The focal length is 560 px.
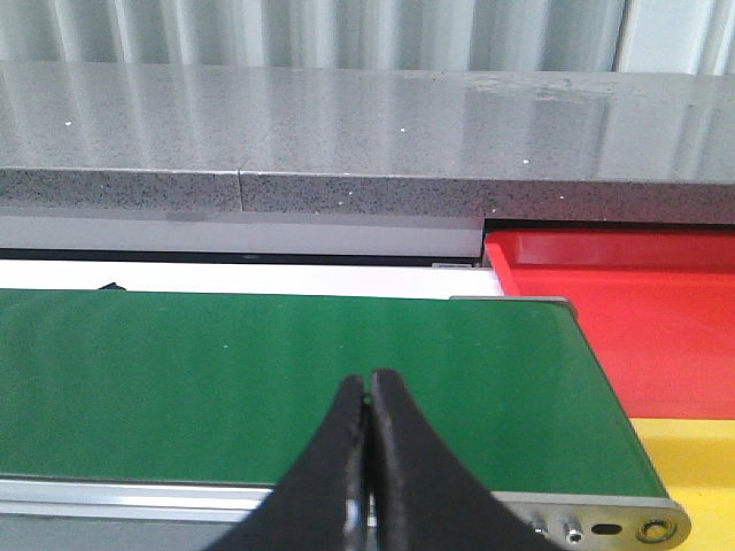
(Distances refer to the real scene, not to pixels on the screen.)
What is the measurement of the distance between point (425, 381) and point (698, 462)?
0.162 m

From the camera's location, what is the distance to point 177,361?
302 mm

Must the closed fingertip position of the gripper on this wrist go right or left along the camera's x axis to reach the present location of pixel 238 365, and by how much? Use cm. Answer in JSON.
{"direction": "left", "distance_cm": 7.0}

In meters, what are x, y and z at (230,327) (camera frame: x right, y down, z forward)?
(-0.078, 0.038, 0.329)

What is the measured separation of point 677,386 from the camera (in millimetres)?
393

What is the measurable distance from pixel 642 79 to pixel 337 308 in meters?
0.841

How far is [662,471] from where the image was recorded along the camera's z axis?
12.38 inches

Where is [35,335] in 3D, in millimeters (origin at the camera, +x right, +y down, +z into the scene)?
(-186, 42, 322)

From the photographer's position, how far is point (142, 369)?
29.6cm

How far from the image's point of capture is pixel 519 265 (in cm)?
53.9

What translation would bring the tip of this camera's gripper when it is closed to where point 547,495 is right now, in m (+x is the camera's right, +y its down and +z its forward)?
(0.071, 0.062, 0.113)

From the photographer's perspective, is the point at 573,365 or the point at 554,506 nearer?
the point at 554,506

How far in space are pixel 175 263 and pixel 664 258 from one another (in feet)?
1.521

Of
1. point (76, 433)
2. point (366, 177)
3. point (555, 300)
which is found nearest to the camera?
point (76, 433)

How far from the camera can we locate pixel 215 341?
0.318 metres

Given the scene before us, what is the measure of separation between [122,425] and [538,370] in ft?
0.677

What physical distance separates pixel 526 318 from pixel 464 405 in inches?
3.59

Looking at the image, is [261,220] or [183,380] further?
[261,220]

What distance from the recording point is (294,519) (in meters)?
0.066

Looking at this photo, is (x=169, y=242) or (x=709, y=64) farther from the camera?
(x=709, y=64)

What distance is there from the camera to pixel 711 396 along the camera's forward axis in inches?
15.03

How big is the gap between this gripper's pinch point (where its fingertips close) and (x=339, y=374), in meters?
0.180

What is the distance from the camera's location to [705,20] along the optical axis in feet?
3.095

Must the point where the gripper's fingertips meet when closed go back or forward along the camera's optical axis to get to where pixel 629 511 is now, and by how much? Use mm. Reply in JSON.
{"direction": "forward", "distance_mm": 110}

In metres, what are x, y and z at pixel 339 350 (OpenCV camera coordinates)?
(-0.014, 0.049, 0.311)

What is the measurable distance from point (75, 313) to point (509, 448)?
0.258 metres

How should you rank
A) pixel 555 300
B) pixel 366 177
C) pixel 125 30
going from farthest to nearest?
pixel 125 30
pixel 366 177
pixel 555 300
